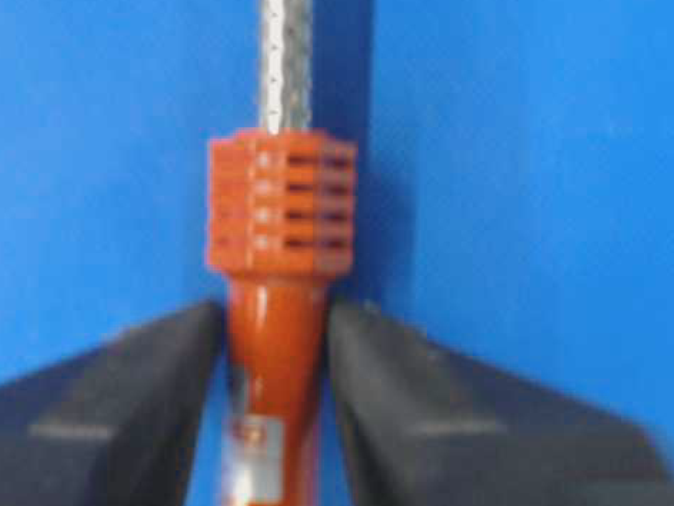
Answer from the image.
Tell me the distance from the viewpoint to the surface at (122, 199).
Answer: 15.4 cm
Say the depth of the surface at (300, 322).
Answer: 15.1 cm
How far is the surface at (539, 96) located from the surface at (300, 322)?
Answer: 5.8 cm
